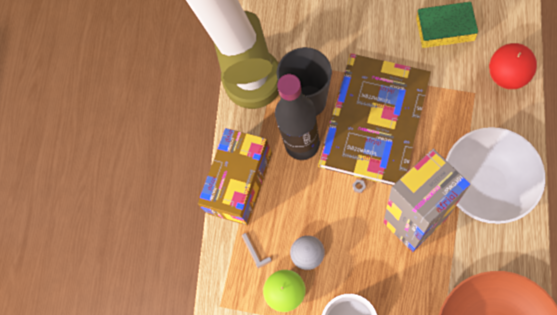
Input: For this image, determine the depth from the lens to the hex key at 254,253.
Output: around 38.4 in
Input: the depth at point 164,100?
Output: around 82.2 in
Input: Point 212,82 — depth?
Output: around 82.2 in
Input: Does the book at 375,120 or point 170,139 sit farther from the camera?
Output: point 170,139
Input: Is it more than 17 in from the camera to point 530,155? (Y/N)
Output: Y
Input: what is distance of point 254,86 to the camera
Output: around 40.5 in
